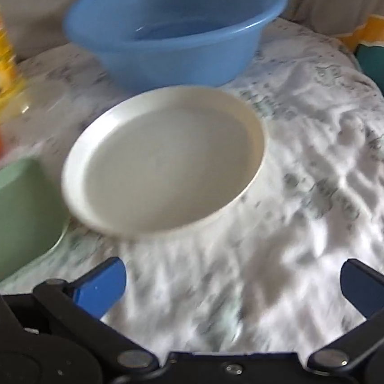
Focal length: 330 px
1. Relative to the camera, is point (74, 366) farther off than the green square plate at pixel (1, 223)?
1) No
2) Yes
1) No
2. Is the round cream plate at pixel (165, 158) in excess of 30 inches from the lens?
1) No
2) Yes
1) No
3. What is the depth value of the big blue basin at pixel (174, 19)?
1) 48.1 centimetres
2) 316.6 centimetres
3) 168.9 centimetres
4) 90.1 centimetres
1) 48.1 centimetres
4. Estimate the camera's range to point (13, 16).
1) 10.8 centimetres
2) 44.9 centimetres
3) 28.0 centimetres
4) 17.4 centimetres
2) 44.9 centimetres
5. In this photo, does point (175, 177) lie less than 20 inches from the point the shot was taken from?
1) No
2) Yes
2) Yes
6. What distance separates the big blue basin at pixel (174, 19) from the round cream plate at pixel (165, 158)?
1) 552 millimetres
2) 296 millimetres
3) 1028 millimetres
2) 296 millimetres
